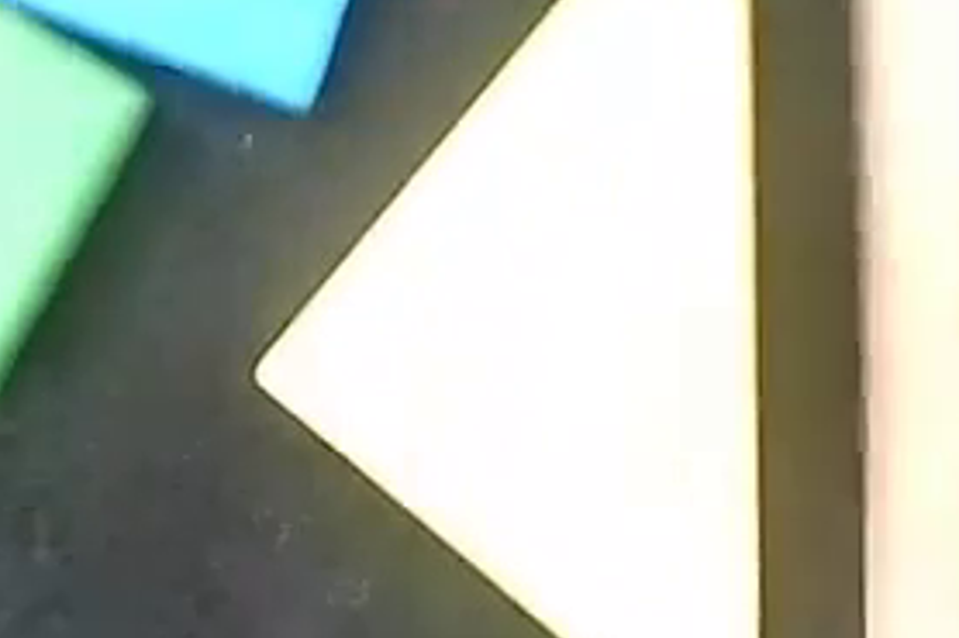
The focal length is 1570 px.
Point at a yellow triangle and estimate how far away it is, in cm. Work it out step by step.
Location: (577, 456)
Edge pixels: (304, 304), (752, 298)
Size in pixels = √((752 − 304)² + (304 − 298)²) = 448 px
Real size ≈ 4.4 cm
Distance from the camera = focal length × real size / size in pixels = 1570 × 4.4 / 448 = 15.4 cm
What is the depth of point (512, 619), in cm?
16.5
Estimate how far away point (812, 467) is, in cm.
16.1
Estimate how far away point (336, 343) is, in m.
0.156
